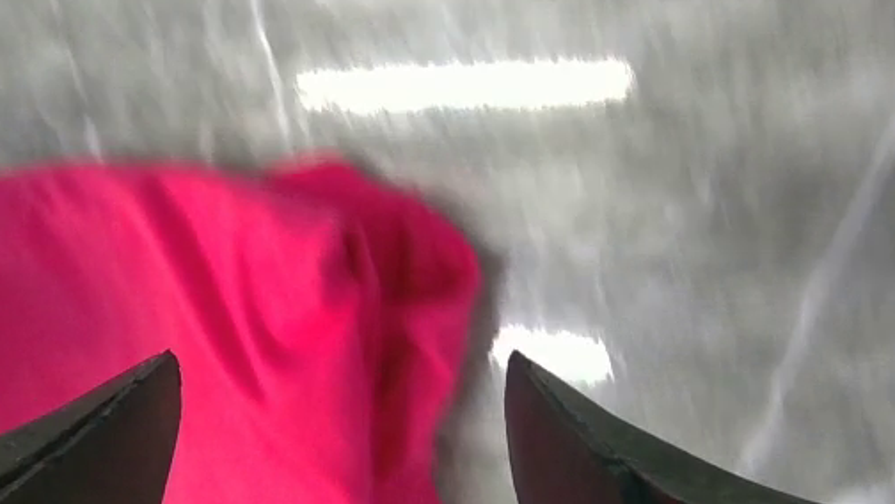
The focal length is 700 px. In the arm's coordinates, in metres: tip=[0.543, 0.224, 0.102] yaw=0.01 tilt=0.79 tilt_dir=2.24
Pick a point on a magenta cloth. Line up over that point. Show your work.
Magenta cloth: pixel (308, 291)
Going straight down, the gripper lands at: (468, 293)
Gap right in the picture ≈ -0.033 m
Gap up in the picture ≈ 0.004 m
Picture right, in the arm's axes = (cos(yaw), sin(yaw)) = (cos(0.01), sin(0.01)) = (1.000, 0.010)
Picture up, in the arm's axes = (-sin(yaw), cos(yaw)) = (-0.010, 1.000)
Move = gap right × picture right + gap up × picture up = -0.033 × (1.000, 0.010) + 0.004 × (-0.010, 1.000) = (-0.033, 0.004) m
Target = tip + move = (0.543, 0.224) + (-0.033, 0.004) = (0.510, 0.228) m
Distance to move = √((-0.033)² + 0.004²) = 0.033 m
Lined up already (within 0.02 m)? 0.033 ≥ 0.02, so no
